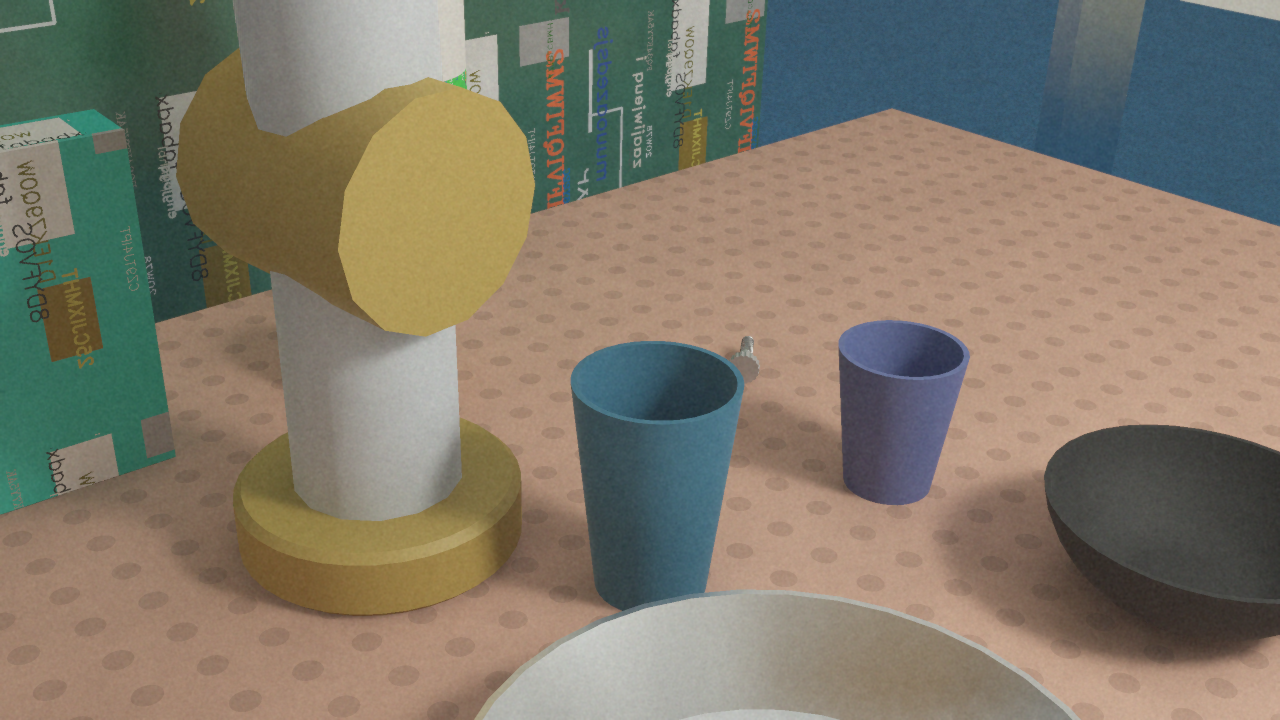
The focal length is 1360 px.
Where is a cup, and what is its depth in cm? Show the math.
Position in the image: (654, 464)
Edges: (582, 481), (729, 464)
Size in pixels = √((729 − 582)² + (481 − 464)²) = 148 px
Physical size ≈ 6.5 cm
Distance = focal length × physical size / size in pixels = 1360 × 6.5 / 148 = 59.7 cm
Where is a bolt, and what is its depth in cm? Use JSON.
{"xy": [746, 360], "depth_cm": 81.3}
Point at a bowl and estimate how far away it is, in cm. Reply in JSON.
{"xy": [1174, 526], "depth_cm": 68.1}
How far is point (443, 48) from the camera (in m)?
0.818
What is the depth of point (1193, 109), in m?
3.737
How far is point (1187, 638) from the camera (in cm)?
61.7
